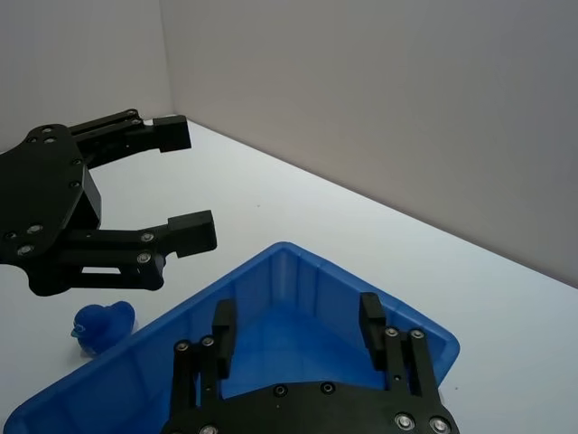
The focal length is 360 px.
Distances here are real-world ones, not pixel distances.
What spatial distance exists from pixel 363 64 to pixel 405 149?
128 millimetres

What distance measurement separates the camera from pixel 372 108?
1.622 ft

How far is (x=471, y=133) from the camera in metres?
0.42

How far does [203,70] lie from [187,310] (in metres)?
0.58

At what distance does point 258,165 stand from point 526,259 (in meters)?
0.42

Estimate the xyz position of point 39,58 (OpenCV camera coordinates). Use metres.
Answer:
(-0.433, -0.278, 0.615)

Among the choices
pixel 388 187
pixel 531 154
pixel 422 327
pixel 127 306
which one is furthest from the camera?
pixel 388 187

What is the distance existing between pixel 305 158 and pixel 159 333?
0.43 meters

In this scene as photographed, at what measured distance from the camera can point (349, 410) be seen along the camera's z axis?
0.341ft

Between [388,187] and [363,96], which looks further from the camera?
[388,187]

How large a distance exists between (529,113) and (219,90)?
0.53m

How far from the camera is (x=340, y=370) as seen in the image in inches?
12.20

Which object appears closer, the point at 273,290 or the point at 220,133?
the point at 273,290

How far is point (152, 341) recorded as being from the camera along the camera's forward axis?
253 mm

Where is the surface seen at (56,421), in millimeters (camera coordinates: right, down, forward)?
(-142, 126, 217)

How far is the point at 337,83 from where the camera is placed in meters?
0.52

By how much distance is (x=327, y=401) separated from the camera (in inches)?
4.20

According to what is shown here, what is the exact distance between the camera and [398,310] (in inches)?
10.90

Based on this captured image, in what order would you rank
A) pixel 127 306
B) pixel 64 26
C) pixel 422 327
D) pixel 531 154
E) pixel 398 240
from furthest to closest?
1. pixel 64 26
2. pixel 398 240
3. pixel 531 154
4. pixel 127 306
5. pixel 422 327

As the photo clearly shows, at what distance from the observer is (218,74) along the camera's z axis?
687 mm

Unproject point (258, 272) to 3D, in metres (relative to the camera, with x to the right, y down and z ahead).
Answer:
(-0.026, 0.050, 0.323)

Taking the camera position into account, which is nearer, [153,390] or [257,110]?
[153,390]

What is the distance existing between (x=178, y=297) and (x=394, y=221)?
30.5cm
